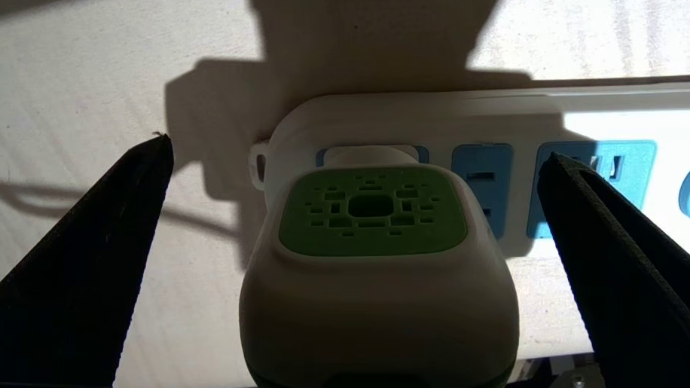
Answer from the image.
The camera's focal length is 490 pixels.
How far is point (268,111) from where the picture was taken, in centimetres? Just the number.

17

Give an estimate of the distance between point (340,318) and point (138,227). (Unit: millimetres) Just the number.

54

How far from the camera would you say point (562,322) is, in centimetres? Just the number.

22

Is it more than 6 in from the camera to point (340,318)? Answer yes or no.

No

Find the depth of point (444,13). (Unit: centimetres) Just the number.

16

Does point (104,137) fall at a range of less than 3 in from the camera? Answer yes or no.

No

